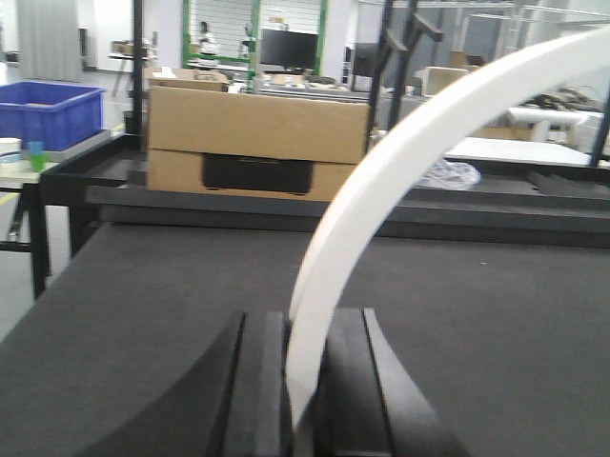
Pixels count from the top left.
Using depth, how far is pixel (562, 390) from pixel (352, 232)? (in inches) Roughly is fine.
Best guess: 26 inches.
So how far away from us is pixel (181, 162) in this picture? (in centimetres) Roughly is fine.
I'd say 100 centimetres.
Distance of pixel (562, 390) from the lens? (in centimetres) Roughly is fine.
Around 62 centimetres.
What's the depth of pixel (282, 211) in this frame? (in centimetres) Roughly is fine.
Looks like 103 centimetres.
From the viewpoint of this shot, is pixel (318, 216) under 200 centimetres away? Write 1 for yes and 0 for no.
1
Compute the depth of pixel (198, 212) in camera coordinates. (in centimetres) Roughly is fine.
Approximately 102 centimetres.
